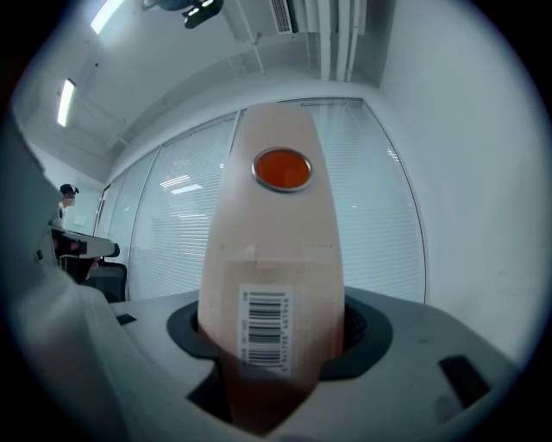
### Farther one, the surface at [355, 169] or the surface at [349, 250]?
The farther one is the surface at [355, 169].

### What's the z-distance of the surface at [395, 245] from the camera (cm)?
Approximately 50.9 cm.

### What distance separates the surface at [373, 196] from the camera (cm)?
It's 58.9 cm away.

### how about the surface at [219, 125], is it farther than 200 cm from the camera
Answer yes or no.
no

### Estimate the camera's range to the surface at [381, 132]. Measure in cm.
66.6 cm from the camera.

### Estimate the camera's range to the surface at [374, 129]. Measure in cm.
68.1 cm or so.

